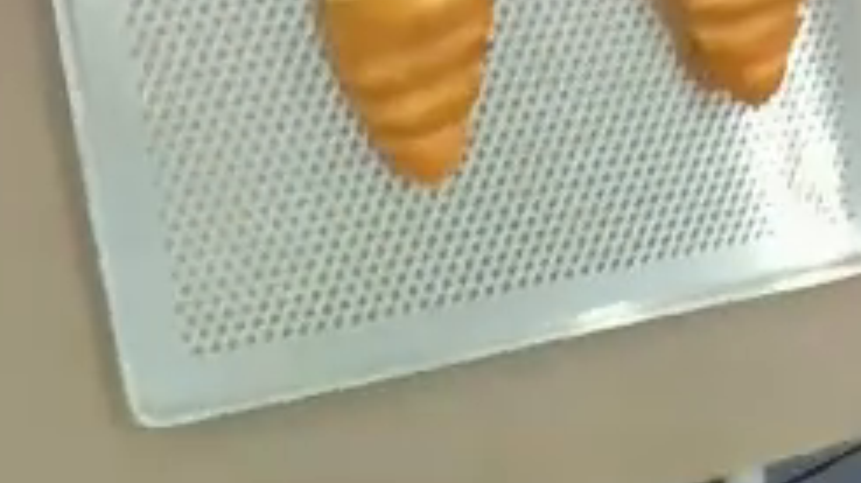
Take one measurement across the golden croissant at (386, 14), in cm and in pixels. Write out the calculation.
True size: about 7.1 cm
Opposite edges: (323, 14), (491, 14)
Size in pixels = 491 - 323 = 168 px
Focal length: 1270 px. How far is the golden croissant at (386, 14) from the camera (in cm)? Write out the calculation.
Depth = focal length * true size / size in pixels = 1270 * 7.1 / 168 = 53.7 cm
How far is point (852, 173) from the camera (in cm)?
63.7
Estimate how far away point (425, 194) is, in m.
0.572
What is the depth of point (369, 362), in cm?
57.9
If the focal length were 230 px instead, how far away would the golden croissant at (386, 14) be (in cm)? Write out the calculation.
Depth = focal length * true size / size in pixels = 230 * 7.1 / 168 = 9.7 cm
